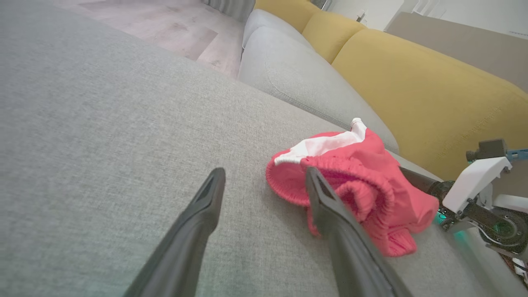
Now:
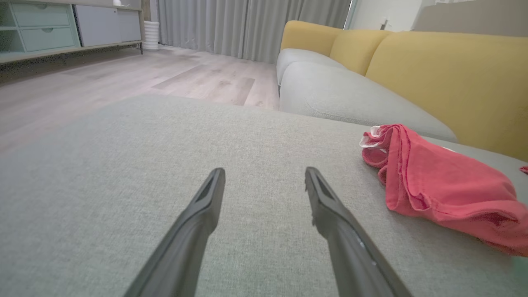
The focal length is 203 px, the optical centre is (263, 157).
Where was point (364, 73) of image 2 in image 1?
[330, 61]
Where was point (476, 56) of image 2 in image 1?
[436, 74]
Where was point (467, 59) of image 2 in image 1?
[427, 75]
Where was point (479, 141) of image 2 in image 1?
[416, 156]
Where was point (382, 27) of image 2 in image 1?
[358, 19]
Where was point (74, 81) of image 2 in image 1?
out of view
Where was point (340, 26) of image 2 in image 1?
[319, 5]
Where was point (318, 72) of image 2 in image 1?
[287, 45]
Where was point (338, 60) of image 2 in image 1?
[309, 40]
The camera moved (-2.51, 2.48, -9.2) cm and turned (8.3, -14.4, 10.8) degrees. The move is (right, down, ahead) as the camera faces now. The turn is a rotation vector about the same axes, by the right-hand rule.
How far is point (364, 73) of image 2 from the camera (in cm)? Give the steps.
Match in image 1: (330, 61)
Lens distortion: small
With the camera's turn undone = (330, 61) rotated by (-8.3, 14.4, -10.8) degrees = (368, 71)
Parallax in x = 368 - 364 = 4 px, too small to triangulate
Estimated depth ~ 157.9 cm
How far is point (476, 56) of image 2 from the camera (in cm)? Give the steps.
Match in image 1: (436, 74)
Lens distortion: too large to triangulate
Estimated depth ~ 68.9 cm
